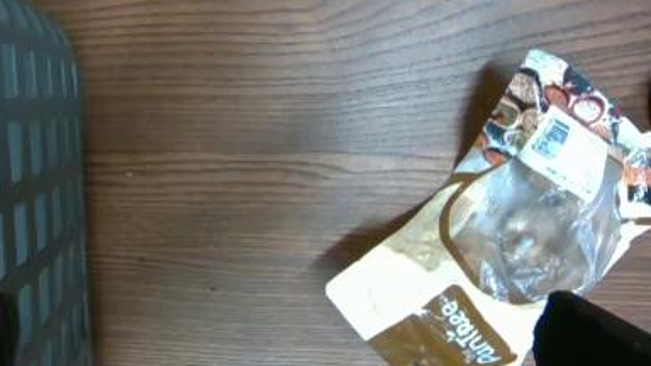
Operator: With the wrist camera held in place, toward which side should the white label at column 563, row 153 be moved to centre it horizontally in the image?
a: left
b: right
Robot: a
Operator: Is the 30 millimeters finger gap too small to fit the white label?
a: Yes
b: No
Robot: a
